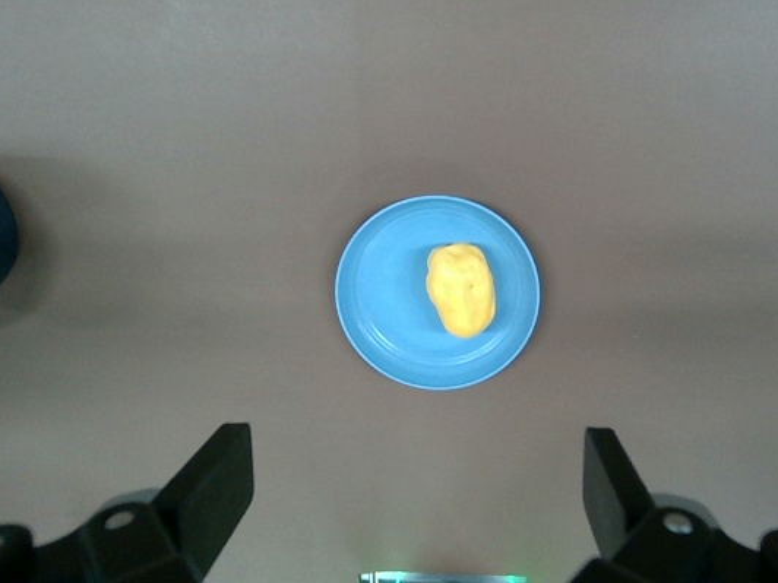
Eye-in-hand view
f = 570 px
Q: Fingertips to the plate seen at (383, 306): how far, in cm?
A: It measures 40.8 centimeters.
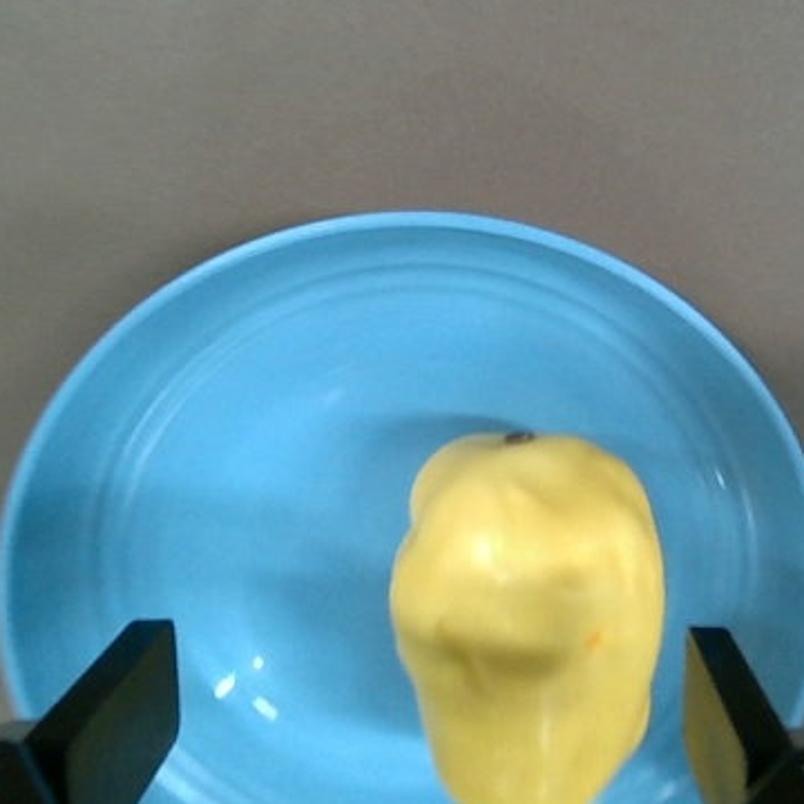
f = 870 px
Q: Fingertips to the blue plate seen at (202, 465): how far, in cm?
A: It measures 8.1 centimeters.
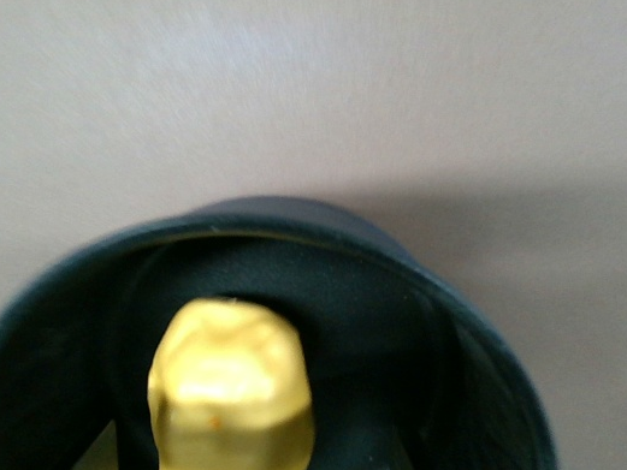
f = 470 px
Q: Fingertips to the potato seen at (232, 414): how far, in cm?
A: It measures 1.7 centimeters.
